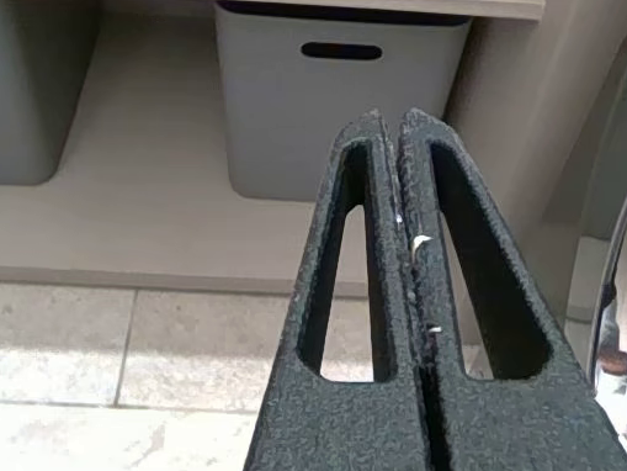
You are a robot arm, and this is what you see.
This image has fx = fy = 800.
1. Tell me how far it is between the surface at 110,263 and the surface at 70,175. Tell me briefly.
approx 0.137 m
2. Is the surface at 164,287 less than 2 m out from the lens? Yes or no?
Yes
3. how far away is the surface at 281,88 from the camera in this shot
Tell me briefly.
Maybe 0.808 m.
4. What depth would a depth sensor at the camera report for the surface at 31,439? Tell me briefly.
Looks like 0.833 m.
